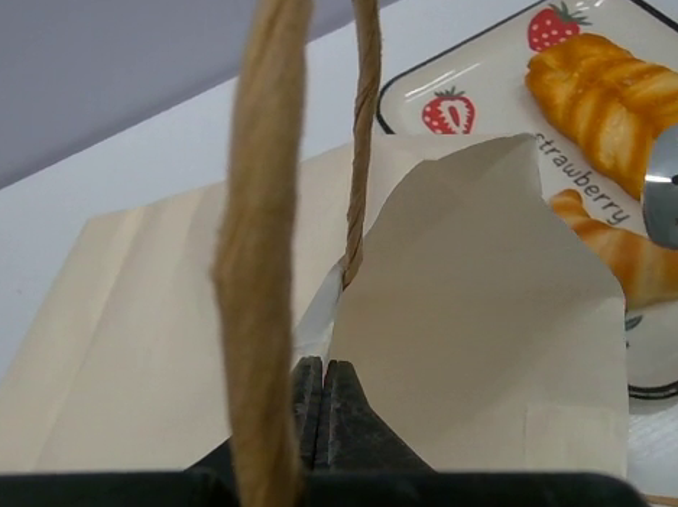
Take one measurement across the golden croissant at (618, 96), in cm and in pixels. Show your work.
True span ≈ 8.7 cm
Edge pixels: (572, 141), (652, 64)
Span in pixels = √((652 − 572)² + (141 − 64)²) = 111 px
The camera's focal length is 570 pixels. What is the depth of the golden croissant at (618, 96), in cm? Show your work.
Depth = focal length × true span / span in pixels = 570 × 8.7 / 111 = 44.7 cm
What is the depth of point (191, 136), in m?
0.55
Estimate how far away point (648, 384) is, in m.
0.36
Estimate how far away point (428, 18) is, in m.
0.57
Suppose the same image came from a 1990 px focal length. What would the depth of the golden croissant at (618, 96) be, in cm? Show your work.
Depth = focal length × true span / span in pixels = 1990 × 8.7 / 111 = 156.0 cm
